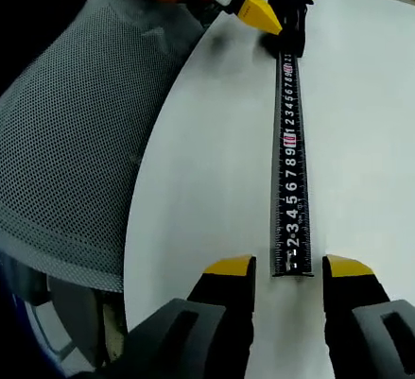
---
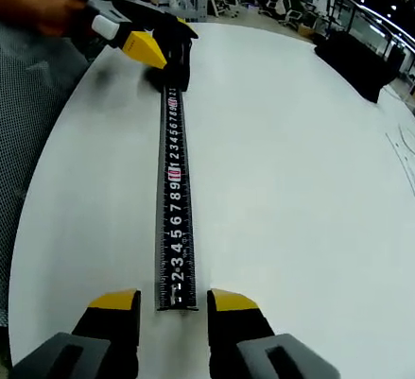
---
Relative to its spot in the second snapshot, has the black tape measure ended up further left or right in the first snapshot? right
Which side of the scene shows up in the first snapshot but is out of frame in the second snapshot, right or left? left
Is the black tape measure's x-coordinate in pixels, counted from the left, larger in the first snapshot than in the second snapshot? yes
